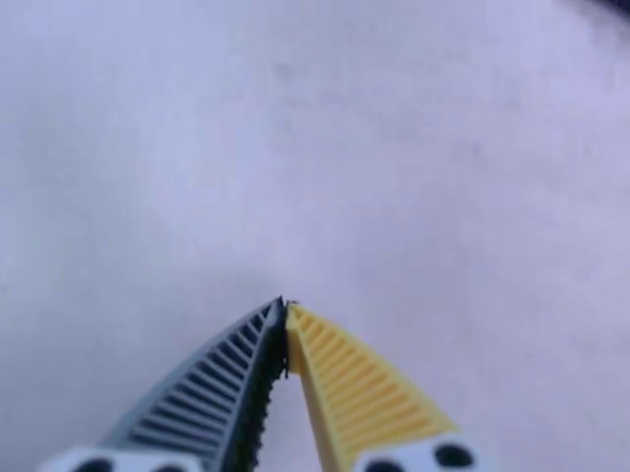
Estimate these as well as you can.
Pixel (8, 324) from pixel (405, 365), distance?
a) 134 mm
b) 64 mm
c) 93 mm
a)
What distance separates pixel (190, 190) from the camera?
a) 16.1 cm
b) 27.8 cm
a)
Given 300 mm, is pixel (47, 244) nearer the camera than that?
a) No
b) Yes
b)
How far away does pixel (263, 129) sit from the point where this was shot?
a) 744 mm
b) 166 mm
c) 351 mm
b)
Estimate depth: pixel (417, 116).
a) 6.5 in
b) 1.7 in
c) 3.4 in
a)
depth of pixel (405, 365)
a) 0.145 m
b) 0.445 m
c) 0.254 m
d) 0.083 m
a)
